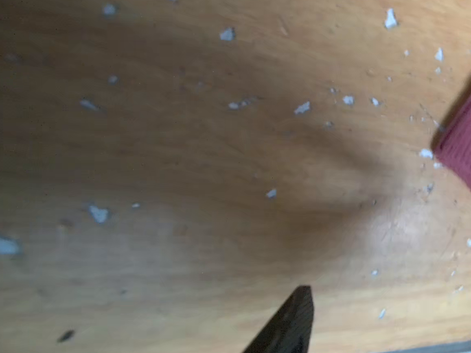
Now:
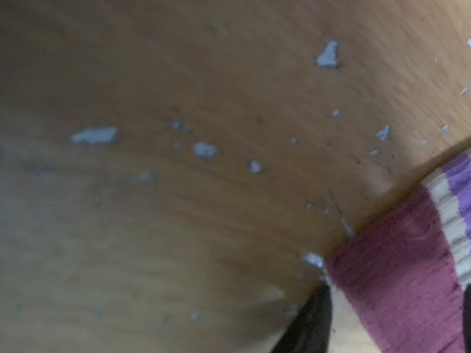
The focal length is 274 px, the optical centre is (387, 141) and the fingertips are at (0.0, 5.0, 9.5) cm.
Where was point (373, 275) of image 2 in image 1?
[467, 148]
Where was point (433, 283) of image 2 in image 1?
out of view
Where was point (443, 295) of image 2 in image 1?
out of view
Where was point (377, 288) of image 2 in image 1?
out of view
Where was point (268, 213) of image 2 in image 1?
[390, 128]
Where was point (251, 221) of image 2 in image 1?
[384, 135]
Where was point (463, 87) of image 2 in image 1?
out of view
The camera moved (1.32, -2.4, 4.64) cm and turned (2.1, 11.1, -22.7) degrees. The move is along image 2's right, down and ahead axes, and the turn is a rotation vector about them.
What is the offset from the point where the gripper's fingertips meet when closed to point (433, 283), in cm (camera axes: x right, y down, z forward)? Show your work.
In image 1: out of view, so can't triangulate
Depth: about 11.1 cm
Right of the camera: about 1.9 cm
Down from the camera: about 5.4 cm
Offset = (right, down, depth) - fingertips = (1.9, 5.4, 11.1) - (0.0, 5.0, 9.5) = (1.9, 0.4, 1.6) cm
Between the fingers? maybe
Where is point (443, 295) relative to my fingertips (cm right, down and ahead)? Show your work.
In image 1: out of view, so can't triangulate
Depth: about 11.5 cm
Right of the camera: about 2.3 cm
Down from the camera: about 6.0 cm
Offset = (right, down, depth) - fingertips = (2.3, 6.0, 11.5) - (0.0, 5.0, 9.5) = (2.3, 1.0, 2.0) cm
Between the fingers? maybe
